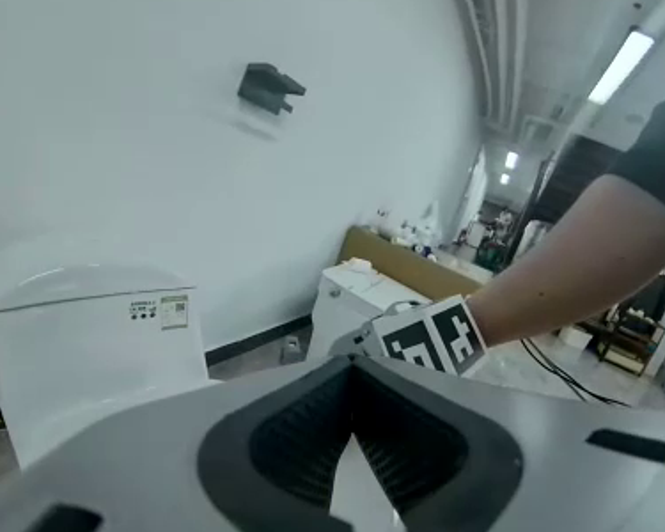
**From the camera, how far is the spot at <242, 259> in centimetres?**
95.8

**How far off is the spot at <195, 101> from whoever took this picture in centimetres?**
56.2

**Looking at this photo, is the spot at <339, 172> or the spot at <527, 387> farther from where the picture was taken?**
spot at <527, 387>

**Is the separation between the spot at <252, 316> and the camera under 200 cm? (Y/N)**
Y

